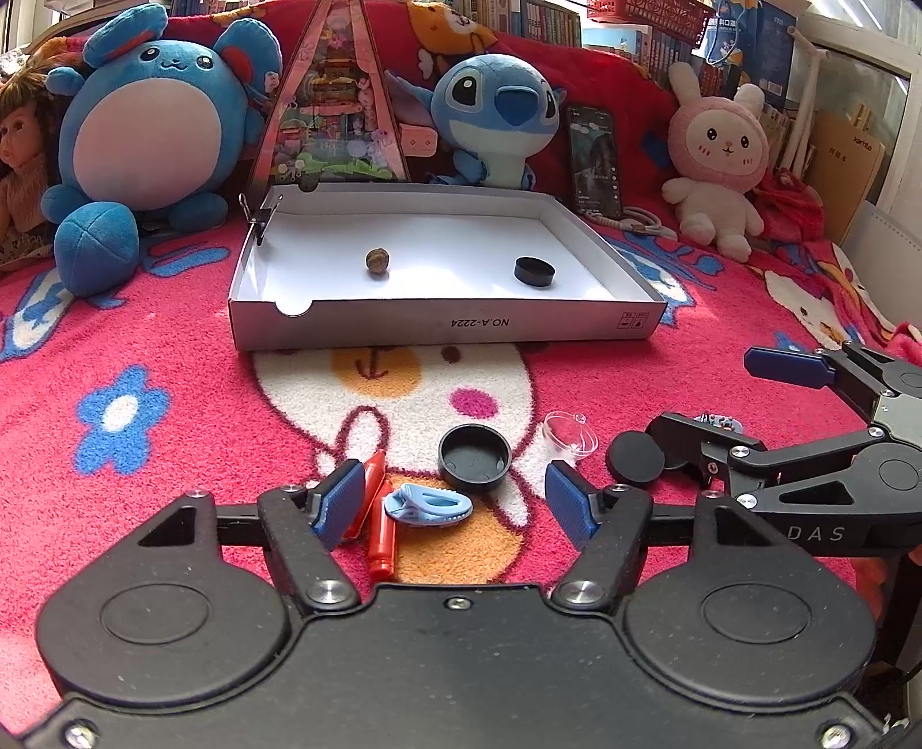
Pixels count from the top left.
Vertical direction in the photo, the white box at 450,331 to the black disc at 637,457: down.
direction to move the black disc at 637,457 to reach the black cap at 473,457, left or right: left
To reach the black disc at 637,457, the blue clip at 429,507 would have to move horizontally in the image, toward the right.
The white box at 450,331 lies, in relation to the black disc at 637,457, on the left side of it in the image.
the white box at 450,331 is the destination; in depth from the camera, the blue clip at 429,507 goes farther
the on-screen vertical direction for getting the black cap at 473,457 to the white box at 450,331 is up
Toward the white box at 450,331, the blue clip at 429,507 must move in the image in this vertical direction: up.
